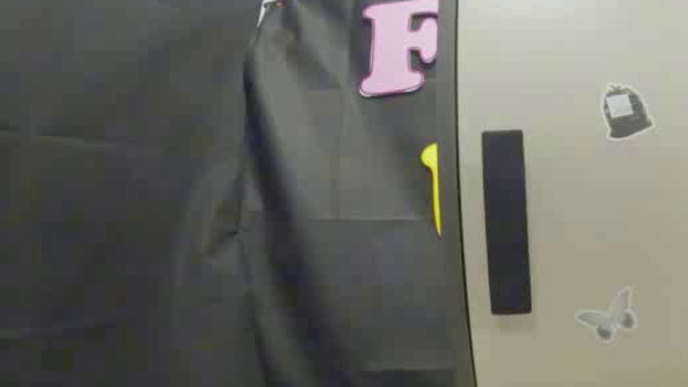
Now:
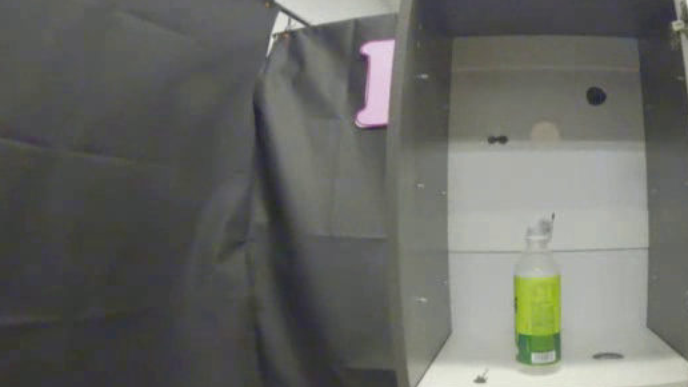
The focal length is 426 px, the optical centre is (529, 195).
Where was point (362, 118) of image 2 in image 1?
[367, 86]
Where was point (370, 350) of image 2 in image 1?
[388, 349]
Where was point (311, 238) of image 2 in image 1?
[314, 224]
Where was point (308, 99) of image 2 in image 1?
[306, 69]
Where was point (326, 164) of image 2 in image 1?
[328, 140]
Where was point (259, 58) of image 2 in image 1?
[249, 27]
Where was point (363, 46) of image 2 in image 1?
[366, 9]
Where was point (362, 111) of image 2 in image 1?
[366, 79]
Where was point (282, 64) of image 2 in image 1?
[275, 33]
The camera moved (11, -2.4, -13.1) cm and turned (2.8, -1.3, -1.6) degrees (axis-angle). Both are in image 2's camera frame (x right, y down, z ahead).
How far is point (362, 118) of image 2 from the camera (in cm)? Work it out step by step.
Match in image 1: (367, 86)
Lens distortion: too large to triangulate
Depth ≈ 122.7 cm
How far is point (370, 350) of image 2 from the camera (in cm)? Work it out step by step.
Match in image 1: (388, 349)
Lens distortion: too large to triangulate
Depth ≈ 110.2 cm
